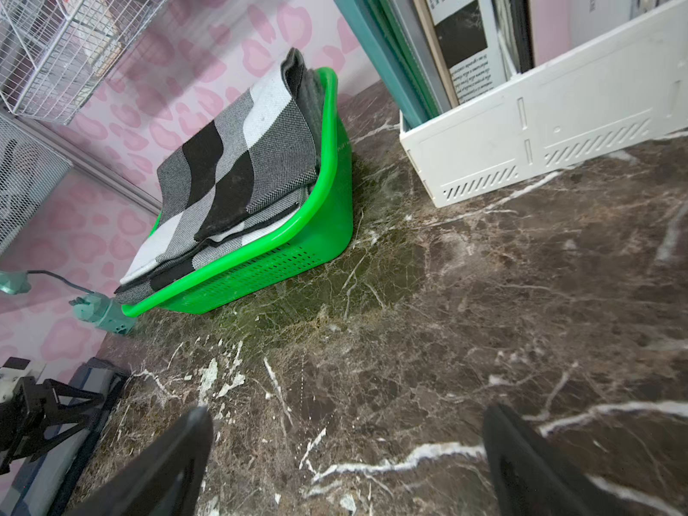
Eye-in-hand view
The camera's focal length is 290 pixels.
<question>How deep is the green basket seen at (313, 237) relative to the fingertips, in the gripper's pointing direction, in m? Digits only.</question>
<answer>0.21</answer>
<question>what sideways move puts the gripper in line with the green basket seen at (313, 237), in m?</question>
<answer>left: 0.03</answer>
<question>How far must the end effector move forward until its tips are level with the white file organizer seen at (669, 72), in m? Digits only.</question>
<answer>0.14</answer>
<question>Which way is the white file organizer seen at (669, 72) from the gripper, left or right?</question>
<answer>right</answer>
<question>Which direction along the image's vertical axis must the gripper shift to point at the white file organizer seen at (669, 72)?</question>
<answer>up</answer>
